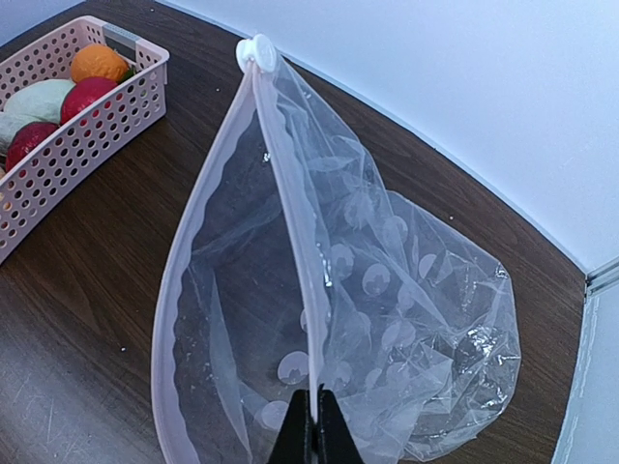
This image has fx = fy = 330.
Depth reading at point 109,395? (Unit: mm) No need to be exact. Tell me briefly.
Answer: From where the picture was taken, point 109,395 is about 204 millimeters away.
How far is point 574,181 from me, looking through this camera? (Unit: mm) No need to be exact. Tell me briefly.
Answer: From the viewpoint of this photo, point 574,181 is 356 millimeters away.
please estimate depth for point 204,402
(Unit: mm) No need to be exact. Tell me briefly.
Answer: From where the picture was taken, point 204,402 is about 233 millimeters away.
